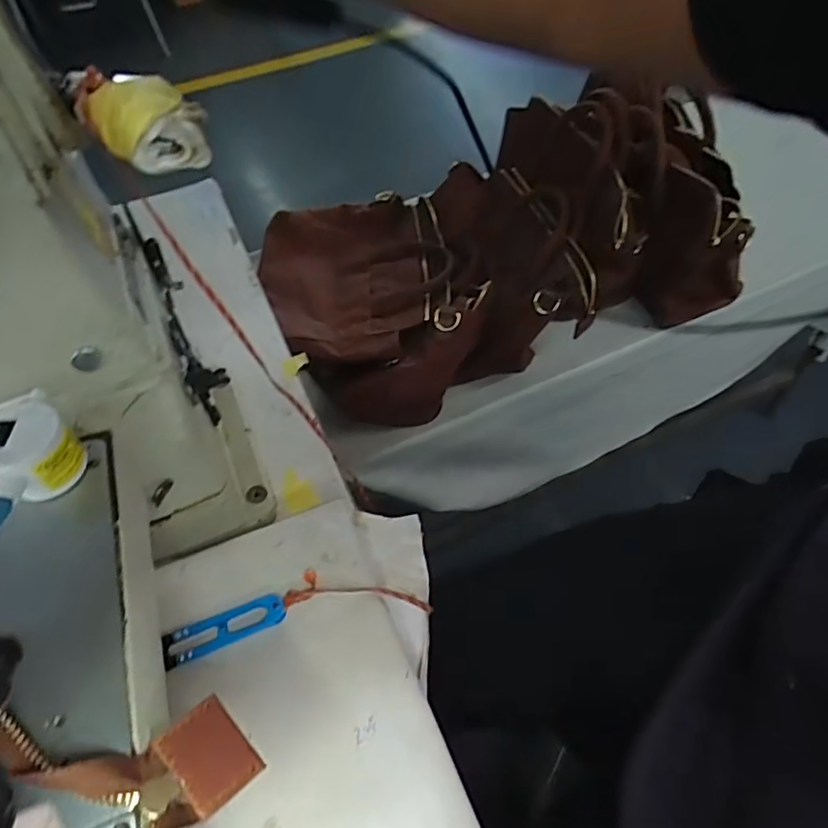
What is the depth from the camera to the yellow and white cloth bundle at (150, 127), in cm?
25.7
